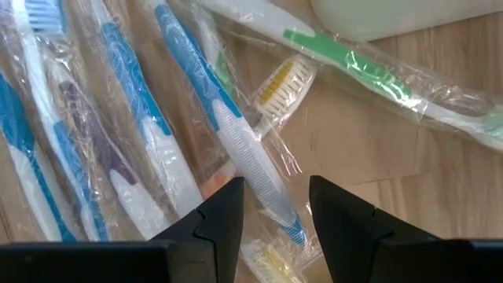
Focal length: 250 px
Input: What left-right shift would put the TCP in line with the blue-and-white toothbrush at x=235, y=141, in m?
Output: Left: 0.020 m
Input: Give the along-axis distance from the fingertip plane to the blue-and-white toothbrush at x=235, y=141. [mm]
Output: About 7 mm
